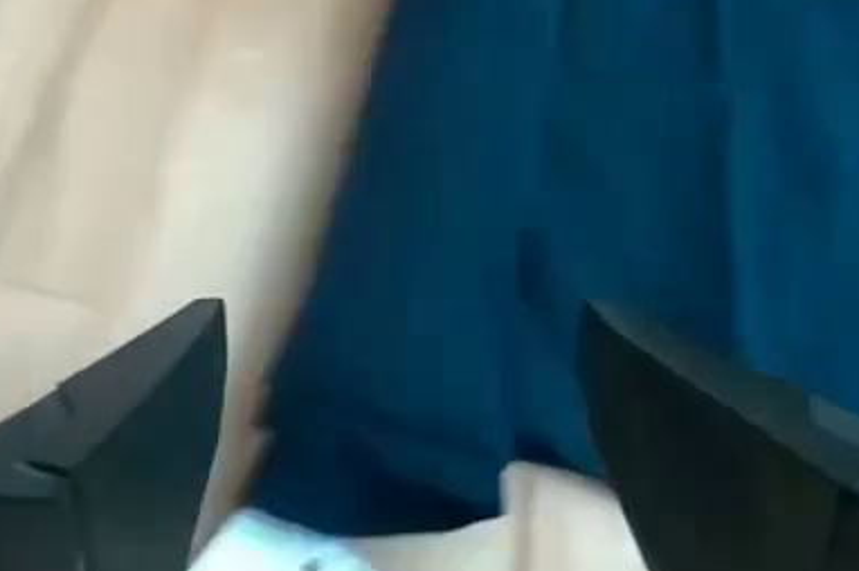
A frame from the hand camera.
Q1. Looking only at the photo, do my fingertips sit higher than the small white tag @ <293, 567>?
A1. Yes.

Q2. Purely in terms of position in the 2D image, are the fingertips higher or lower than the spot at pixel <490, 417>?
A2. The fingertips are higher in the 2D image.

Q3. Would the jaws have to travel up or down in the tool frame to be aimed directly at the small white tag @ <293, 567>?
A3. Shift down.

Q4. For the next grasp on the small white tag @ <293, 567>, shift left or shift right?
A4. My answer: left.

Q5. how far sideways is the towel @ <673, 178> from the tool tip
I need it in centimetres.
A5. Probably 8.0 centimetres right.

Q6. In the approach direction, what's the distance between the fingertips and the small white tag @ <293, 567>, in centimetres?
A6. 0.6 centimetres along the approach axis.

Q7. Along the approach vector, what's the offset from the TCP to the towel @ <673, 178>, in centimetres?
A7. Something like 9.0 centimetres.

